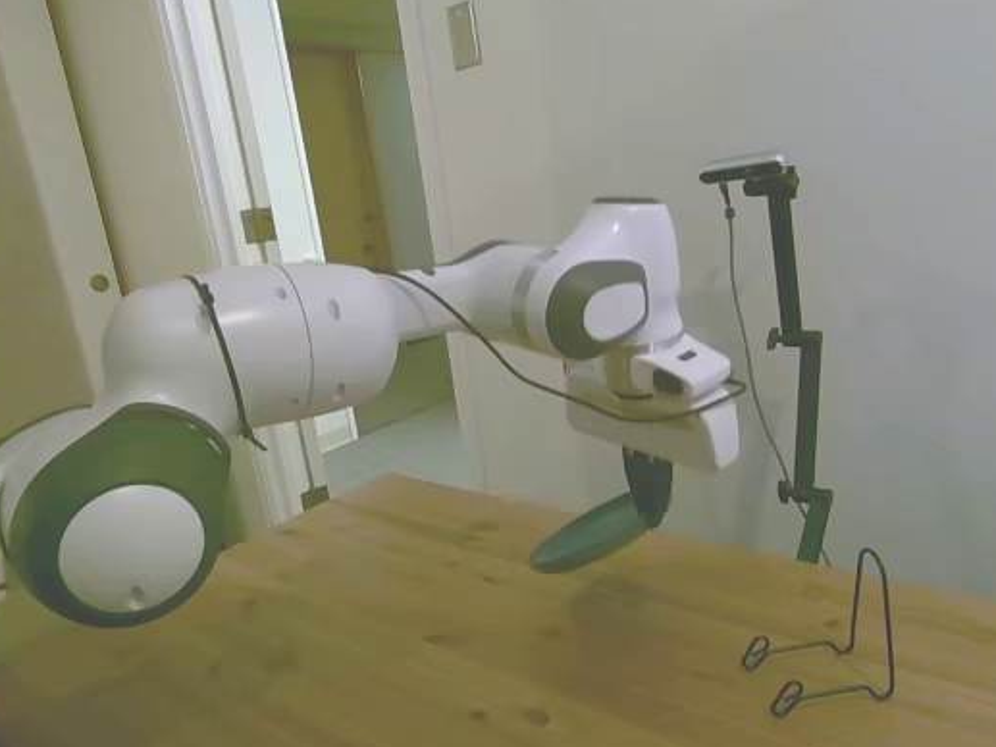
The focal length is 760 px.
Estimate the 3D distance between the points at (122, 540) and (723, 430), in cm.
51.1
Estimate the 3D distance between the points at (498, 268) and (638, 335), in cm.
14.4
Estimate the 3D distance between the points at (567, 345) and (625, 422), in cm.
17.3
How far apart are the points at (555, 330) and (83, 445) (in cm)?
36.3
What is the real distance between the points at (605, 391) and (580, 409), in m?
0.05
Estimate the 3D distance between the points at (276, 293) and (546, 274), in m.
0.24
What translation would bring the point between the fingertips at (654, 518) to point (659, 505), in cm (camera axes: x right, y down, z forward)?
0.2, -1.8, -2.0
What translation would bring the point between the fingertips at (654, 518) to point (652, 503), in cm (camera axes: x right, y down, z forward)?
-0.7, -2.0, -2.3
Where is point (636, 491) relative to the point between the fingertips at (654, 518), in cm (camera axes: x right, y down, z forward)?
-2.1, -3.1, -1.1
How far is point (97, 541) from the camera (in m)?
0.38
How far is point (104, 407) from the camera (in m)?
0.44
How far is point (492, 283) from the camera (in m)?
0.69
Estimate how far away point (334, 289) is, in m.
0.50
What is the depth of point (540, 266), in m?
0.65
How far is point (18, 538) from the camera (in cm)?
37.7
